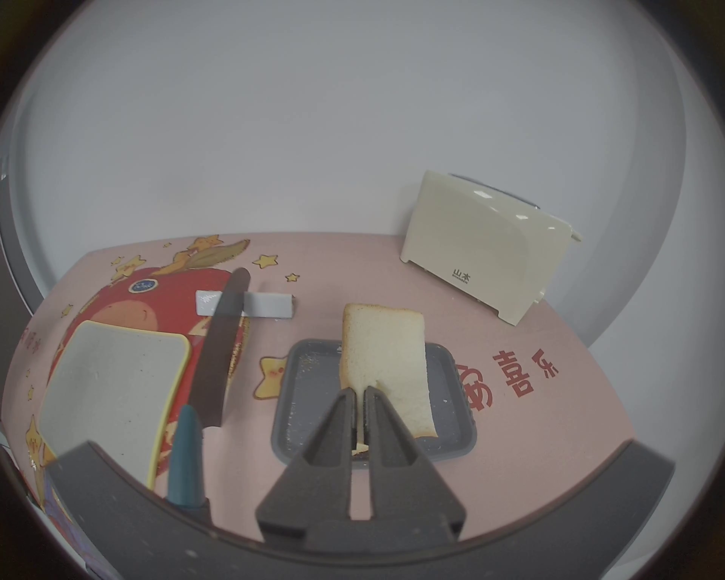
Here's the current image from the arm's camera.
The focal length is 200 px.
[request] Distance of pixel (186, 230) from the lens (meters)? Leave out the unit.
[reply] 0.33
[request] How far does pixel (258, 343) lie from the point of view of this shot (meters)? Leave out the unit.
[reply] 0.18
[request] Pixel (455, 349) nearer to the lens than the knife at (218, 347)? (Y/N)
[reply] N
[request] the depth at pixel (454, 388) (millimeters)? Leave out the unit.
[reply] 164
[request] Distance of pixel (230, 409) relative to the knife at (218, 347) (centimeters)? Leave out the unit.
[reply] 6
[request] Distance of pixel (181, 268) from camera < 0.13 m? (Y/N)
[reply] N
